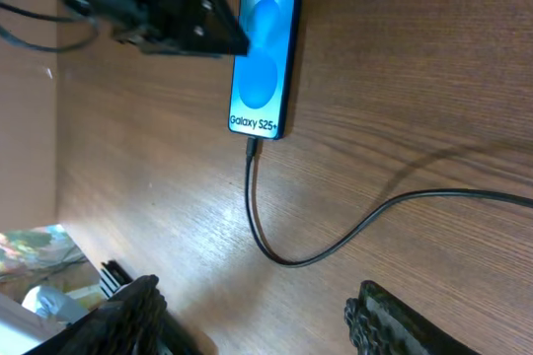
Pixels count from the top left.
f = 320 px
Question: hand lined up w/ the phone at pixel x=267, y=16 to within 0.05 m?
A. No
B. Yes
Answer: A.

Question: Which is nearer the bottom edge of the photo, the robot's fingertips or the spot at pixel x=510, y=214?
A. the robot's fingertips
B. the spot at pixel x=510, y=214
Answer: A.

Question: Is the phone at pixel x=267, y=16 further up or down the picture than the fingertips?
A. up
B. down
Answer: A.

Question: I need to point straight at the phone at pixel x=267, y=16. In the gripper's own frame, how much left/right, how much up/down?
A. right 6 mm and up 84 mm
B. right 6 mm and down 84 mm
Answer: A.

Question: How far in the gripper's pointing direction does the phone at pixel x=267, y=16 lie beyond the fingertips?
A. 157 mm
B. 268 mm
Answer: B.

